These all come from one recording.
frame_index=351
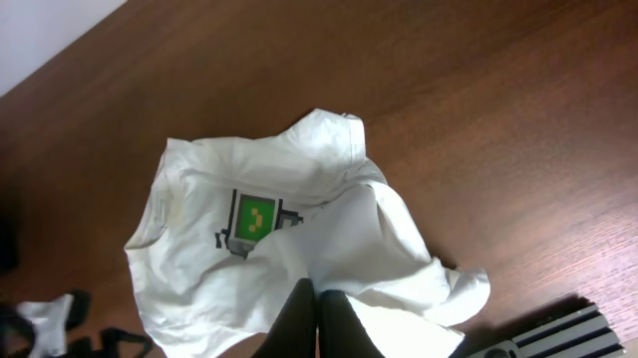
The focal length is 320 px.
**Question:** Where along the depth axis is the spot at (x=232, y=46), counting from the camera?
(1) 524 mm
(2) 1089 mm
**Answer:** 1

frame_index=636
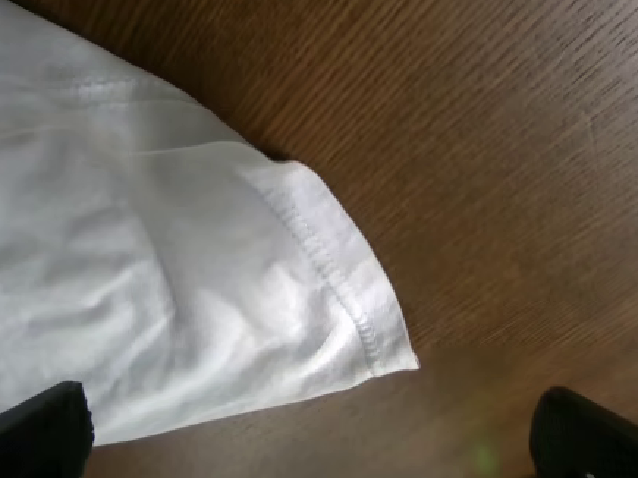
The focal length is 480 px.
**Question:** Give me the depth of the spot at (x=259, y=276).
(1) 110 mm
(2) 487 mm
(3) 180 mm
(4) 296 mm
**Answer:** 3

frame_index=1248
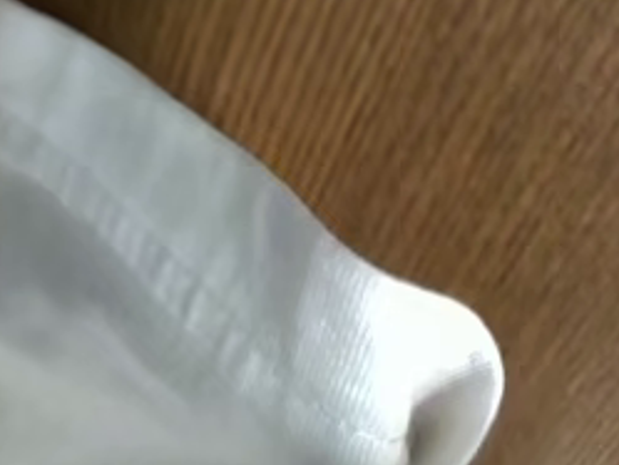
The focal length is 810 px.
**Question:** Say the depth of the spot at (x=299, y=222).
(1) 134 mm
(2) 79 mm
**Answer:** 1

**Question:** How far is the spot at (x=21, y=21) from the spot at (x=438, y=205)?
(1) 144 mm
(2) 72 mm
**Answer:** 2

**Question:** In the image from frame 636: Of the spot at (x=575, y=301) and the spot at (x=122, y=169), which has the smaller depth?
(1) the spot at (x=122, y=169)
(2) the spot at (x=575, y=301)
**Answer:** 1

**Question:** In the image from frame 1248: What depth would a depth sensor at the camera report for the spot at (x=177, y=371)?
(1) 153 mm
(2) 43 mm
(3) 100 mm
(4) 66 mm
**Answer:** 1

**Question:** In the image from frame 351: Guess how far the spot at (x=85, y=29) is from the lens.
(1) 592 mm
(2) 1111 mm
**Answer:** 1

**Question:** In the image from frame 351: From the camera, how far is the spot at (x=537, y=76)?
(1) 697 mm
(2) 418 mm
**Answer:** 2

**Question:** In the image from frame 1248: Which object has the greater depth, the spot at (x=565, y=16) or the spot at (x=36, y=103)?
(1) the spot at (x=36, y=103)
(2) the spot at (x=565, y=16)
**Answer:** 1

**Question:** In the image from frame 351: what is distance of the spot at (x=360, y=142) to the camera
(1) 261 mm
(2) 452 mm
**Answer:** 2

